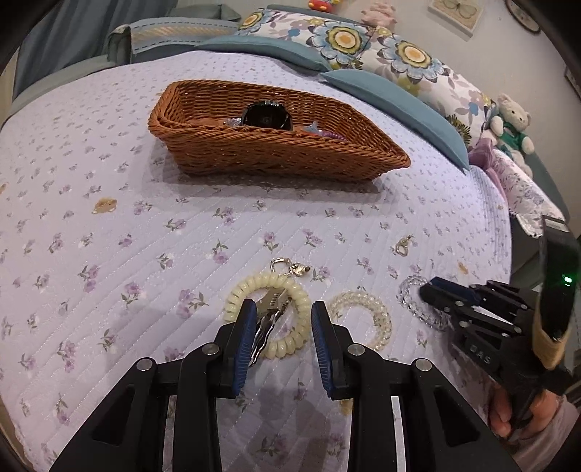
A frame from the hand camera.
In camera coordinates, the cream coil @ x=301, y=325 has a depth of 132 mm.
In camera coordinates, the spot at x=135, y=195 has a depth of 154 mm.
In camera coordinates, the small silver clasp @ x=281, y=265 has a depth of 158 mm.
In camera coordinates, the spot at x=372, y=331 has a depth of 143 mm.
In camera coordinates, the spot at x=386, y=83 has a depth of 624 mm.
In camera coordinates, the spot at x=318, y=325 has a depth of 96 mm.
